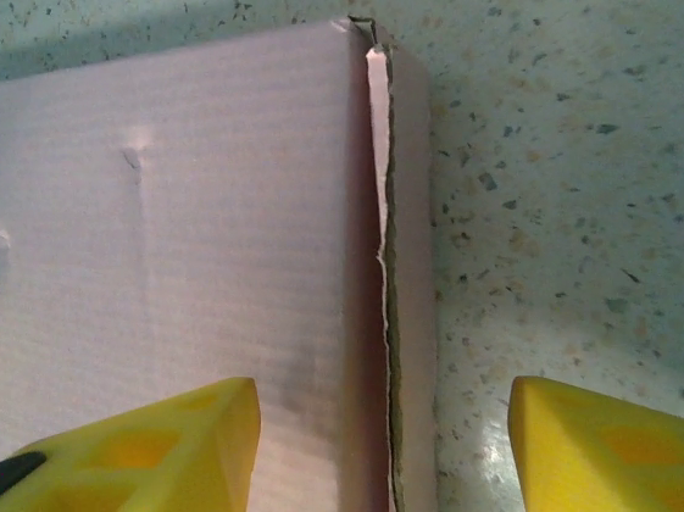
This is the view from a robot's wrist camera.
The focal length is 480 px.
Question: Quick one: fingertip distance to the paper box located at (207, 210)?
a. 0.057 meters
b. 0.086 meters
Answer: a

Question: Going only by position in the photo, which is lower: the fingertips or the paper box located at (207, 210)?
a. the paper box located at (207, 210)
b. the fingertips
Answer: b

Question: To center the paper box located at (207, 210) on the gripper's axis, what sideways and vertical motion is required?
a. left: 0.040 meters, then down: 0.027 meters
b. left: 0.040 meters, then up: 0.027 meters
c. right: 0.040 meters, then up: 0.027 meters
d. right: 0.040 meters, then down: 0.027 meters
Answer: b

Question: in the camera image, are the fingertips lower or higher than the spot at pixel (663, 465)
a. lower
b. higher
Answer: b

